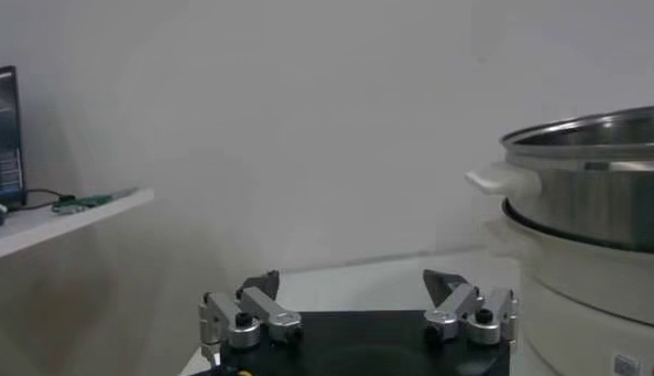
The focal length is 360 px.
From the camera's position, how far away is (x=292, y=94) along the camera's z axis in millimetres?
651

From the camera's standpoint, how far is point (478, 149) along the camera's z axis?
62.8 centimetres

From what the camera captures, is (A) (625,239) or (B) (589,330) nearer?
(A) (625,239)

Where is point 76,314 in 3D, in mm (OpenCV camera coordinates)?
(-556, 281, 802)

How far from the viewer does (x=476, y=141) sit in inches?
24.66

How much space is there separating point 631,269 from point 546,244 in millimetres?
59

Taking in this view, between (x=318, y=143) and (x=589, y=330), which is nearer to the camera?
(x=589, y=330)

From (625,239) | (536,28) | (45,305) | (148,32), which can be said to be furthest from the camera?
(45,305)

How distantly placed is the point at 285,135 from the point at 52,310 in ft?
2.190

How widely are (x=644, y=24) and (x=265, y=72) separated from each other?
0.618 m

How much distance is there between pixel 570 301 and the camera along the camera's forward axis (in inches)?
11.65

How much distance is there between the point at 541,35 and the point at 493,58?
80 mm

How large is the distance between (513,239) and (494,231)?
3.4 cm

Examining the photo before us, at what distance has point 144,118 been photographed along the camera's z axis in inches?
27.39

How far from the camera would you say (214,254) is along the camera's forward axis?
733 millimetres

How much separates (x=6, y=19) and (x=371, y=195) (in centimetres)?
76.2

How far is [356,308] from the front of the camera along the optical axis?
525 mm

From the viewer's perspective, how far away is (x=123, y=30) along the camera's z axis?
66.8 cm

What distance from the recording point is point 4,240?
36.7 cm

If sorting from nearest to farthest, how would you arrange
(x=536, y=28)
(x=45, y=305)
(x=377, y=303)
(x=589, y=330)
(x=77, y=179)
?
(x=589, y=330)
(x=377, y=303)
(x=536, y=28)
(x=77, y=179)
(x=45, y=305)

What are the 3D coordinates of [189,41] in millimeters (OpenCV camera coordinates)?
(-247, -264, 656)

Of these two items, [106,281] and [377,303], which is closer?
[377,303]

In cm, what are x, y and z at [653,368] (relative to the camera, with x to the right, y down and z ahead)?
(23.0, 12.7, 24.7)
